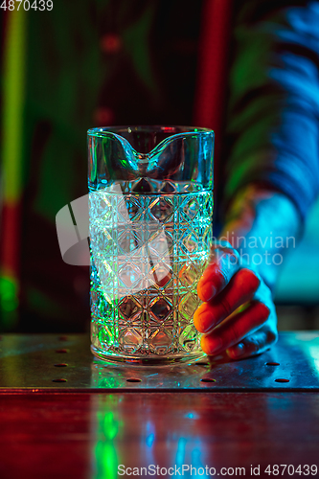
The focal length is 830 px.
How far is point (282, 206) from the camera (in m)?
0.792
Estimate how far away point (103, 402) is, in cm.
50.1
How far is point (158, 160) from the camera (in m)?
0.533
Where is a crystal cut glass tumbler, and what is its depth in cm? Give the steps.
Pixel: (148, 239)
Edges: (144, 362), (153, 126)
Apparent span = sqrt((153 - 144)^2 + (362 - 126)^2) = 236 px
True span ≈ 15.3 cm
Depth = focal length * true span / apparent span = 830 * 15.3 / 236 = 53.8 cm
